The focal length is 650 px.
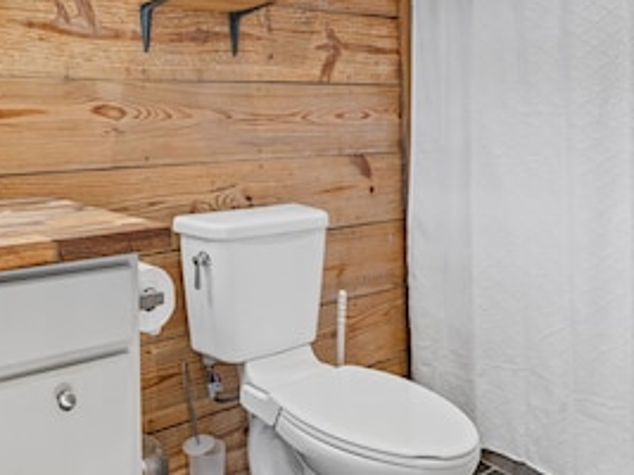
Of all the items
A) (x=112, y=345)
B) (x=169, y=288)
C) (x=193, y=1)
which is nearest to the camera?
(x=112, y=345)

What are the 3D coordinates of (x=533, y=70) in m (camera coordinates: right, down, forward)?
(0.62, -0.51, 2.05)

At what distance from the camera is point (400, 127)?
2.37 metres

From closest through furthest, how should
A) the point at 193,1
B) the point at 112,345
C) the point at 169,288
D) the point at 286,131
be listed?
the point at 112,345 → the point at 169,288 → the point at 193,1 → the point at 286,131

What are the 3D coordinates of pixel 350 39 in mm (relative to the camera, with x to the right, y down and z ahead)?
(102, -656, 2146)

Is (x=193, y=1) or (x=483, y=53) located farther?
(x=483, y=53)

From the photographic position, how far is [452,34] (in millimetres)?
2193

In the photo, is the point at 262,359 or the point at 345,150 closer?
the point at 262,359

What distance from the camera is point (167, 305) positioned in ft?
4.54

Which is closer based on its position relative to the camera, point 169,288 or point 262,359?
point 169,288

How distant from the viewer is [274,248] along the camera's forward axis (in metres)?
1.69

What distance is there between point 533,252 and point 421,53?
2.37 ft

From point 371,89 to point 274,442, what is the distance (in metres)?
1.17

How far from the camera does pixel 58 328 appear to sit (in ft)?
3.26

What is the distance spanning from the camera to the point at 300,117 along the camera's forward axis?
6.63 ft

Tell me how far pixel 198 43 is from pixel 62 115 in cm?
46

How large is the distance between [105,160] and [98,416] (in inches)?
28.1

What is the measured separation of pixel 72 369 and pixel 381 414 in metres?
0.74

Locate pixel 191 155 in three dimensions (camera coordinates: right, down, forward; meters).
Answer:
(-0.35, -0.23, 1.76)

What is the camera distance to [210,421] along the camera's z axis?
1.92 m

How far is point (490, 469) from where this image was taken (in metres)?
2.31

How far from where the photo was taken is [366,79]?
2225 millimetres

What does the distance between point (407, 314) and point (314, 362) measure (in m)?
0.74
